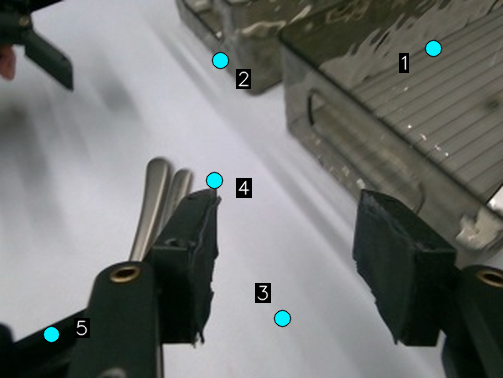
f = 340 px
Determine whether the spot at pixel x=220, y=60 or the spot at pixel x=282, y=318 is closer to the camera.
The spot at pixel x=282, y=318
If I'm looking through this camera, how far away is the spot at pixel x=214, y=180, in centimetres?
23.8 centimeters
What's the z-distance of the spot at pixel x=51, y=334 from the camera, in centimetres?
6.3 centimeters
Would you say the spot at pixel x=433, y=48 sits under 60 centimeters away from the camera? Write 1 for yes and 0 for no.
1
